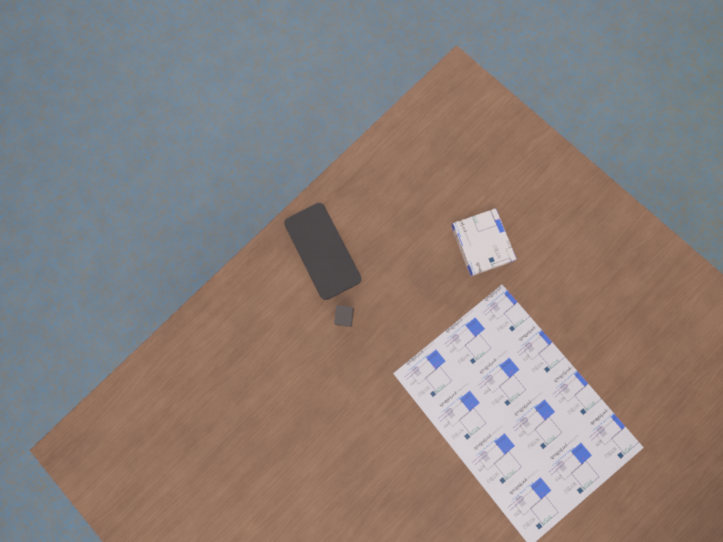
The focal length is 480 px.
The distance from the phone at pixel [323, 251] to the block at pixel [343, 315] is 10.7 cm.
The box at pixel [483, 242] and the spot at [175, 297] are 122.8 cm apart.
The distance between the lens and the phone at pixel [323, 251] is 73.1 cm.
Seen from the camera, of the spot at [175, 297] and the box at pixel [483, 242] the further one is the spot at [175, 297].
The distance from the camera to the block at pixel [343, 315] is 69.3 cm.
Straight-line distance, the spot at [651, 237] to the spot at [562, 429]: 31.7 cm.
